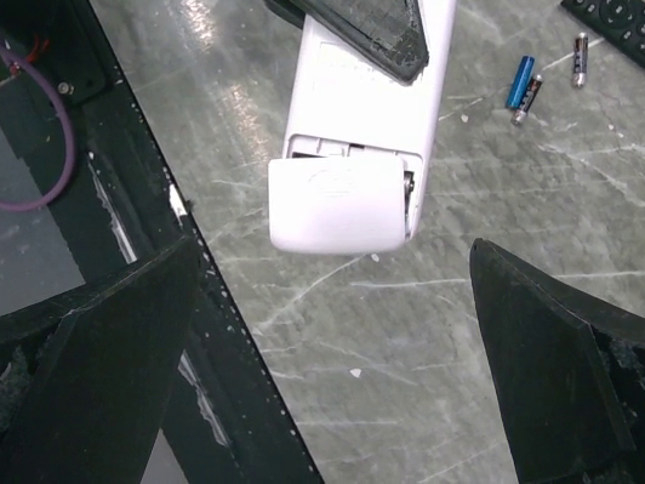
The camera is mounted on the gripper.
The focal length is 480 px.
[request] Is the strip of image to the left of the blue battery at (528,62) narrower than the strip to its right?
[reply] no
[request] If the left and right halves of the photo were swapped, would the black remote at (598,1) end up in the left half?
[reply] yes
